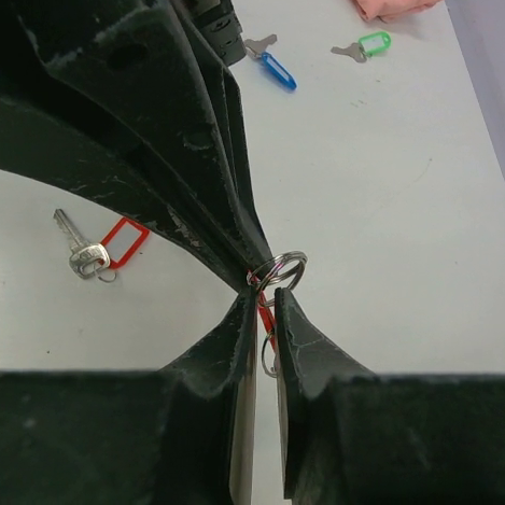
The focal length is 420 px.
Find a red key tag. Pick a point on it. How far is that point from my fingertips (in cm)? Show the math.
Where the fingertips would meet: pixel (267, 295), depth ≈ 14.9 cm
Red key tag: pixel (127, 235), depth ≈ 30.3 cm
Forward = object depth - fingertip depth = 30.3 - 14.9 = 15.4 cm
Right of the fingertips ≈ -10.3 cm
Down from the fingertips ≈ -2.6 cm
Distance = sqrt(forward^2 + right^2 + down^2) = sqrt(15.4^2 + (-10.3)^2 + (-2.6)^2) = 18.7 cm
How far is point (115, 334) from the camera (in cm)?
28.0
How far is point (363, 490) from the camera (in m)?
0.033
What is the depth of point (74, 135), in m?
0.084
